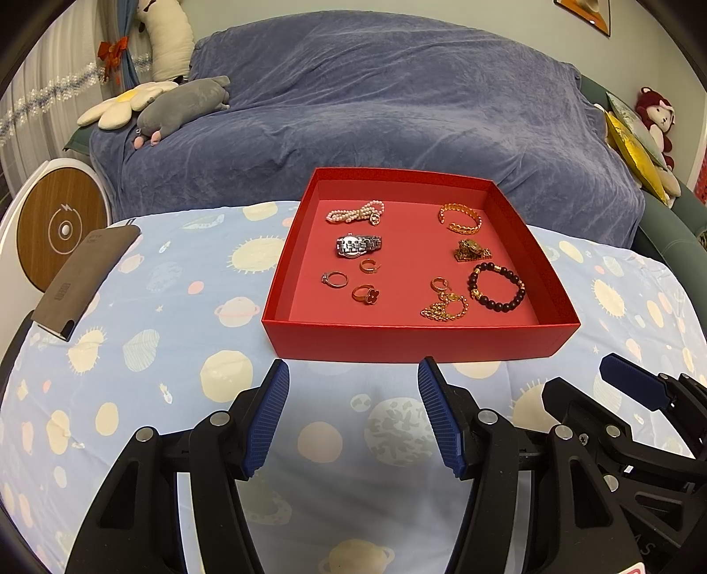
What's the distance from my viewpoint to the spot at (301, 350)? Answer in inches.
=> 7.5 in
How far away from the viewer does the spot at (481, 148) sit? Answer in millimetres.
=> 635 mm
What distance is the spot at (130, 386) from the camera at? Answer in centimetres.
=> 17.2 cm
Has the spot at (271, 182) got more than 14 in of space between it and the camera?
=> Yep
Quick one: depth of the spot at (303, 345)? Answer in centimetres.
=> 18.6 cm
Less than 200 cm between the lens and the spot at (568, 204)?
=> Yep
